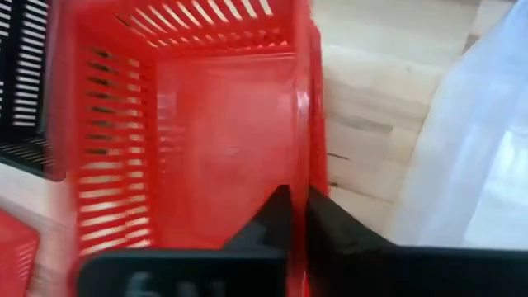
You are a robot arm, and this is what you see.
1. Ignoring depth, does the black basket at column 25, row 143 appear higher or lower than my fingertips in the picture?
Higher
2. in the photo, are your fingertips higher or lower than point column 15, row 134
Lower
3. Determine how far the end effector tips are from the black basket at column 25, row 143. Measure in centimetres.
Approx. 27.6cm
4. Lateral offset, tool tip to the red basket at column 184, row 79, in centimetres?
Left 6.6cm
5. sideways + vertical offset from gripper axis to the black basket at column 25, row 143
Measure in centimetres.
Left 23.7cm, down 2.7cm
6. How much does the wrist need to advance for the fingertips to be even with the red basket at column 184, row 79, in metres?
Approx. 0.090m
